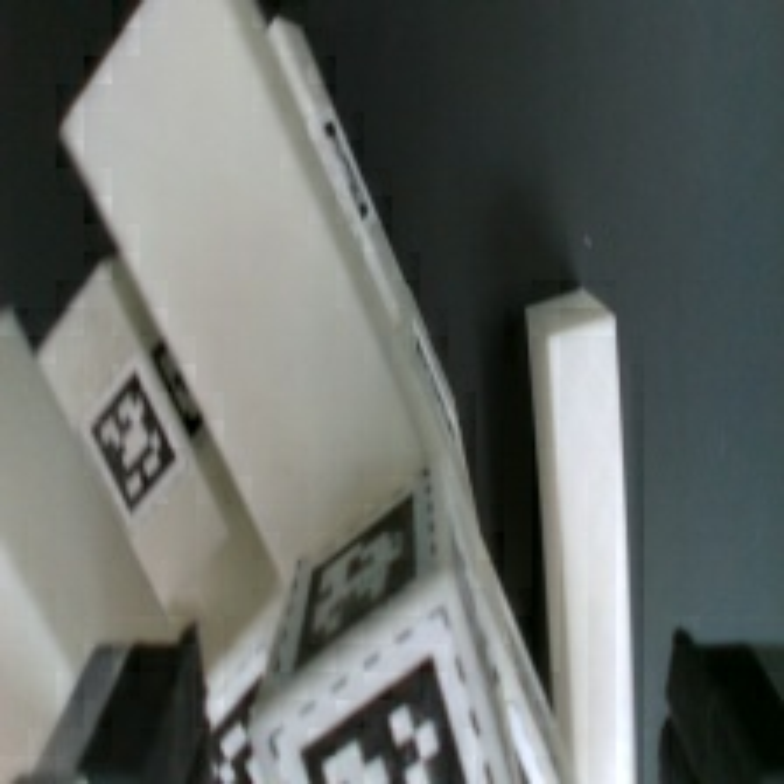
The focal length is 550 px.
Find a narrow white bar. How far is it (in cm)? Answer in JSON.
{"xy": [572, 344], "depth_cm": 16.8}
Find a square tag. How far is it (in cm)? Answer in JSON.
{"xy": [407, 733], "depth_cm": 7.4}
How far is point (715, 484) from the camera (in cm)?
20.8
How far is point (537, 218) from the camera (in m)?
0.194
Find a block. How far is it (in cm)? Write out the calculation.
Location: (379, 670)
Edges: (266, 680), (473, 628)
Apparent size = sqrt((473 - 266)^2 + (680 - 628)^2) = 213 px
Actual size: about 3.1 cm
Distance = focal length * actual size / apparent size = 550 * 3.1 / 213 = 8.0 cm
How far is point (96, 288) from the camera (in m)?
0.170
